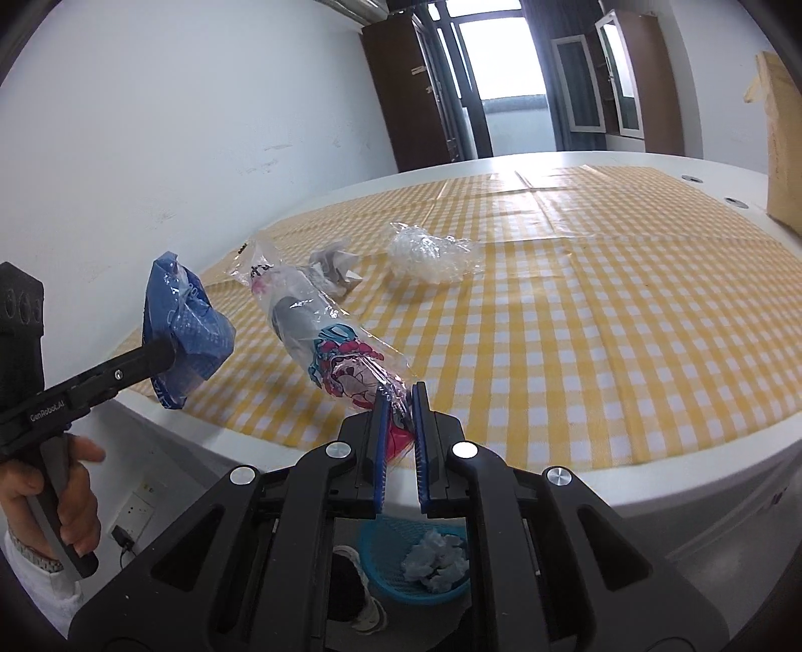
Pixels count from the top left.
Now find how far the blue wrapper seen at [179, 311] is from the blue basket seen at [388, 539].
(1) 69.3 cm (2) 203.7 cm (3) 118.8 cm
(1) 69.3 cm
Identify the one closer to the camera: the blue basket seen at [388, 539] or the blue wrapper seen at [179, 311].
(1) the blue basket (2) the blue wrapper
(2) the blue wrapper
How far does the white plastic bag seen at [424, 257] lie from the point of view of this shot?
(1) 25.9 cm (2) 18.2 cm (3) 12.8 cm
(1) 25.9 cm
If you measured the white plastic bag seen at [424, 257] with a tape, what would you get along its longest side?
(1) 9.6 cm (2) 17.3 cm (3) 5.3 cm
(1) 9.6 cm
